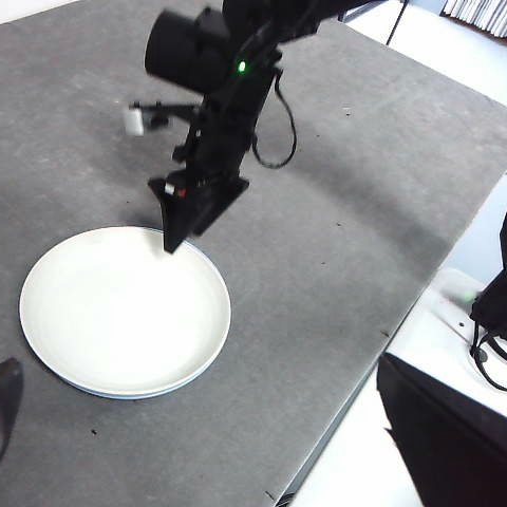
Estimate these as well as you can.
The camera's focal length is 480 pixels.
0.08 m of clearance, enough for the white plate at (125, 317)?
No
